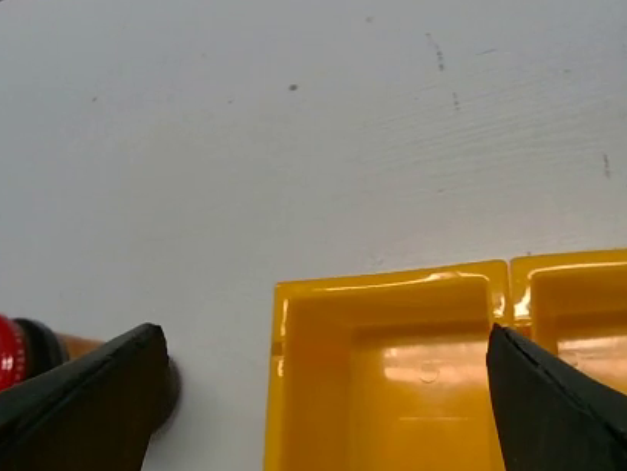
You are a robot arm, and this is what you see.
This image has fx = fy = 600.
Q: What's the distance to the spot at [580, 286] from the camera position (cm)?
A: Depth: 25.3 centimetres.
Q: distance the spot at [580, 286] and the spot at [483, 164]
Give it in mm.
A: Best guess: 130 millimetres.
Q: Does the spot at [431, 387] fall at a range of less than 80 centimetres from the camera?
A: Yep.
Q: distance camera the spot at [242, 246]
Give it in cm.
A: Estimated at 43.0 centimetres.
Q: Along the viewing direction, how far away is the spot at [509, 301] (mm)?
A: 255 millimetres, roughly.
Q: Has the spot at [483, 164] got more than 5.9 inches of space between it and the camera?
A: Yep.
